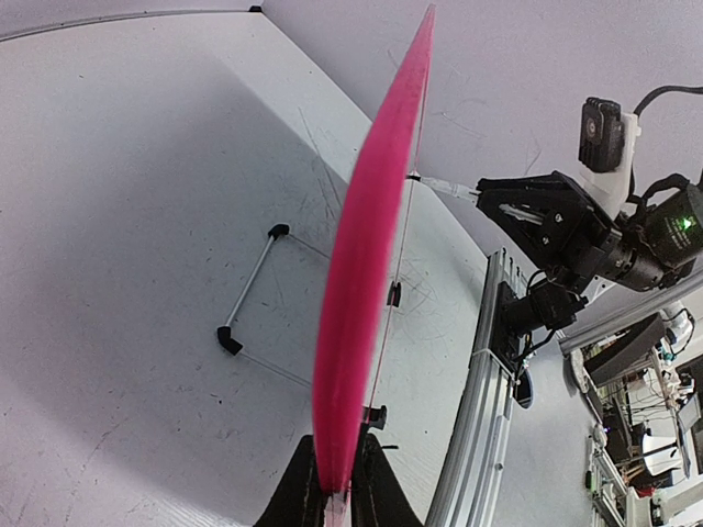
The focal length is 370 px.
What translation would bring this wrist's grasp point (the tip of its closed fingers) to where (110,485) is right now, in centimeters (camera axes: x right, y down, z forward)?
(-15.2, 9.8, 8.7)

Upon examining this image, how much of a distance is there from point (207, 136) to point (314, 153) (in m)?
0.168

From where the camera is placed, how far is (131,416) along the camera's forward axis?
215 mm

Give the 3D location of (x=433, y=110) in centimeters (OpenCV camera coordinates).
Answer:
(17.7, -28.4, 67.3)

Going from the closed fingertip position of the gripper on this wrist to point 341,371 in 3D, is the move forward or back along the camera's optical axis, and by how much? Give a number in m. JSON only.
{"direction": "back", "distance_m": 0.032}

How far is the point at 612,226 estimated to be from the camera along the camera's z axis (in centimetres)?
22.6

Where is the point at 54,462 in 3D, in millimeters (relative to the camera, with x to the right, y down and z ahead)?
(-183, 131, 163)

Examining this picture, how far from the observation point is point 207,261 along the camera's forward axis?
1.052 ft

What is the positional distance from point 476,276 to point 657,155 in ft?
1.450

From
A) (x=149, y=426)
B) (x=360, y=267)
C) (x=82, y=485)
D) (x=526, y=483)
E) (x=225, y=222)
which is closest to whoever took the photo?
(x=360, y=267)

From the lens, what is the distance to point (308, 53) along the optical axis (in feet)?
2.342

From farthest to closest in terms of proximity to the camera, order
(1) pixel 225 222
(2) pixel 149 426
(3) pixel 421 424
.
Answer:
1. (3) pixel 421 424
2. (1) pixel 225 222
3. (2) pixel 149 426

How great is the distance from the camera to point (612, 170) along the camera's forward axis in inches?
9.02

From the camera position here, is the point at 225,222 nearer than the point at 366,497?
No

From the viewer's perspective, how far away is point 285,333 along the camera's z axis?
0.338 m

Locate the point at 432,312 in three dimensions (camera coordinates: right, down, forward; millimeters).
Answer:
(128, 79, 516)

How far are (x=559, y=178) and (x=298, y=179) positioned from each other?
305mm

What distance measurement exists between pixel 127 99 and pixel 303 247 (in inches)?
10.33

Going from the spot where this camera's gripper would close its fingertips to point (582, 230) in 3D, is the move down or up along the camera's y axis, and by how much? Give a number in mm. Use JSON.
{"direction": "up", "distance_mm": 72}

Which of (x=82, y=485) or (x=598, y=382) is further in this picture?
(x=598, y=382)

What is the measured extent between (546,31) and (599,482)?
0.970 m

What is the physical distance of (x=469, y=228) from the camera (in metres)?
0.742

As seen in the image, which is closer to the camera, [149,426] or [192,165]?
[149,426]

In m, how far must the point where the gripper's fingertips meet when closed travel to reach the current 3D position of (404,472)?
0.306

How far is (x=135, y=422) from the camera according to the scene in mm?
215

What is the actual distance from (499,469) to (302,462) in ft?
1.542

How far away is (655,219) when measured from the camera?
0.237m
